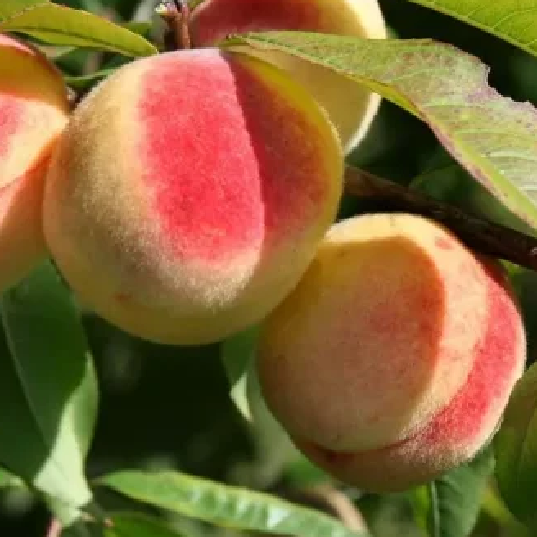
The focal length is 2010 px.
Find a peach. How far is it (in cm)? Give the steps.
Position in the image: (190, 194)
Edges: (85, 302), (298, 85)
Apparent span = √((298 - 85)² + (302 - 85)²) = 304 px
True span ≈ 6.5 cm
Distance = focal length × true span / apparent span = 2010 × 6.5 / 304 = 43.0 cm
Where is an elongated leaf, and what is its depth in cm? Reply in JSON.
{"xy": [483, 141], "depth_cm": 40.2}
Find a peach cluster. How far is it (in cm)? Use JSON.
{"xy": [177, 216], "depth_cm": 42.6}
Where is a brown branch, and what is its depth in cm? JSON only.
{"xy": [470, 228], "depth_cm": 48.5}
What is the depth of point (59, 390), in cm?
53.9
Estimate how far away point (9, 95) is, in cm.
45.4
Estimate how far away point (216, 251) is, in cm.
42.7
